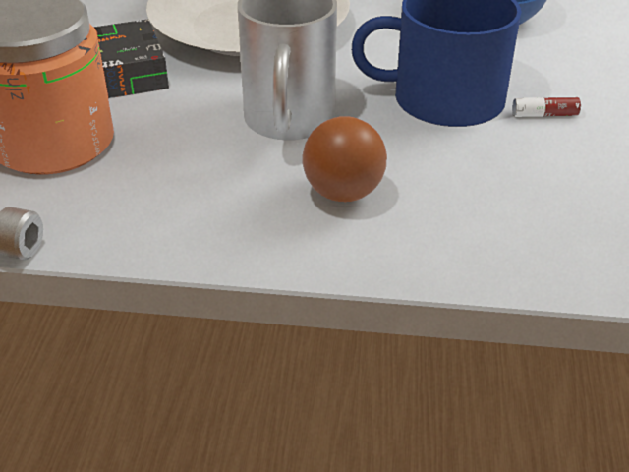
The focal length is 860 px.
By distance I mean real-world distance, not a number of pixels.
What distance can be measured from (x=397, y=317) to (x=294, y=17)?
260mm

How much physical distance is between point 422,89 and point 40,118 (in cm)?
27.6

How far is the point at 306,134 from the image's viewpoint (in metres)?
0.64

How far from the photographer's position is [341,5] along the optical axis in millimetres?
767

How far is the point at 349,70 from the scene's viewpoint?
0.72 metres

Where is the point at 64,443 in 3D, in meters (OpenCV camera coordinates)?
(-0.337, 0.280, 1.154)

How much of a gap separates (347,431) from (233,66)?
616mm

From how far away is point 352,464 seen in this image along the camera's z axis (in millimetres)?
1130

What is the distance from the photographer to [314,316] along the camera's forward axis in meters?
0.53

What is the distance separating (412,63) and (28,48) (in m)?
0.27

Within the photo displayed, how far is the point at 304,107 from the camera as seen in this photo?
62.5 cm

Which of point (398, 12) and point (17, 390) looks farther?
point (17, 390)

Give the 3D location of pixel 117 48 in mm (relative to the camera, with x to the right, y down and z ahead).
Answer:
(-158, -150, 688)

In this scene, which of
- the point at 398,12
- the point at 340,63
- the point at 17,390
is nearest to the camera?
the point at 340,63

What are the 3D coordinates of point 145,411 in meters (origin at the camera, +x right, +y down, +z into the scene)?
(-0.235, 0.245, 1.196)

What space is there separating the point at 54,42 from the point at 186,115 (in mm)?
139

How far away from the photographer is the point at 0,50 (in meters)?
0.54

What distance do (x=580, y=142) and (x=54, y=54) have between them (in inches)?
14.93

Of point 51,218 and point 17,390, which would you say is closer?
point 51,218

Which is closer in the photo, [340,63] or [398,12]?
[340,63]

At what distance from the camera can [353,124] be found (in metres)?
0.56

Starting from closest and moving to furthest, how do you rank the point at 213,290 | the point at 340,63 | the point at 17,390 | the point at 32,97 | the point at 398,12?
the point at 213,290, the point at 32,97, the point at 340,63, the point at 398,12, the point at 17,390

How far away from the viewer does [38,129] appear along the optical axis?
577 mm
